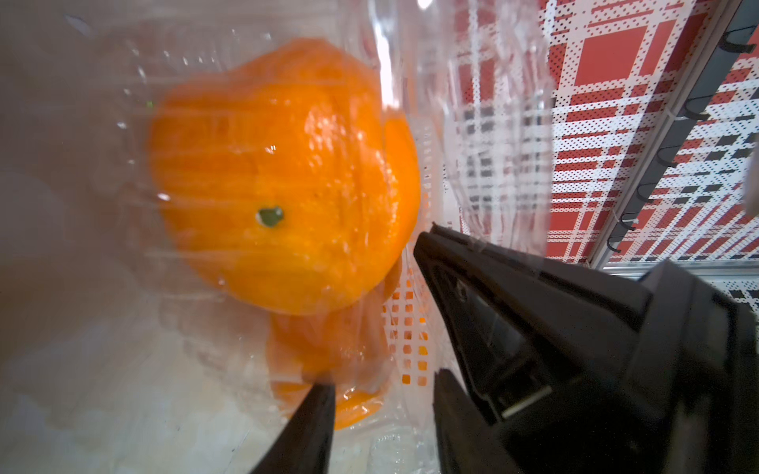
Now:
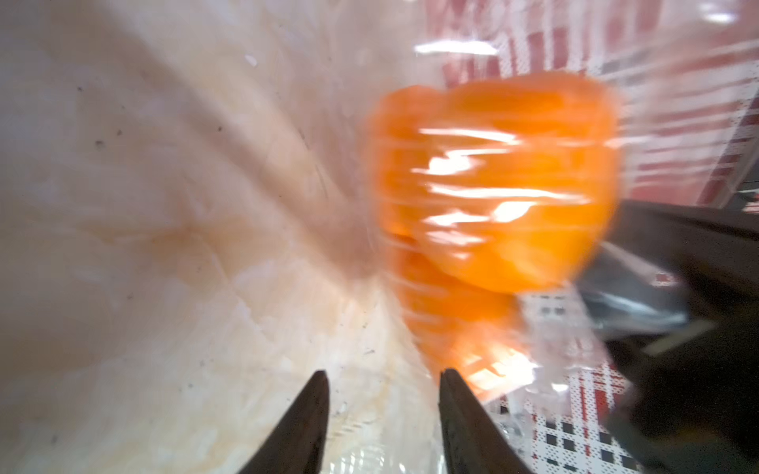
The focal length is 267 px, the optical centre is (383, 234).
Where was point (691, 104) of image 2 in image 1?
[587, 146]
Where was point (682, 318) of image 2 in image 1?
moved
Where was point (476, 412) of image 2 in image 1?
on the gripper
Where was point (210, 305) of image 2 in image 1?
out of view
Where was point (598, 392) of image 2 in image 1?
hidden
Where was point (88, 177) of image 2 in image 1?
out of view
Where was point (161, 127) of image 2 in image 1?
out of view
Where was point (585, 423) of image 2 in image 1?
hidden
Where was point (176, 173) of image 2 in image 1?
out of view
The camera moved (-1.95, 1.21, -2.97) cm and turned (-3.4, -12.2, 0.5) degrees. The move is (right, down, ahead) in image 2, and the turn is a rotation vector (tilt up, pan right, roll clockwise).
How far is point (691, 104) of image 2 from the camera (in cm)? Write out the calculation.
Match in image 1: (587, 146)
Lens distortion: small, but non-square pixels can throw off triangulation
Depth ≈ 42.6 cm
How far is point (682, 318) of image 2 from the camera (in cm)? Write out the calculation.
Match in image 1: it moved, so can't triangulate
Depth ≈ 10.1 cm
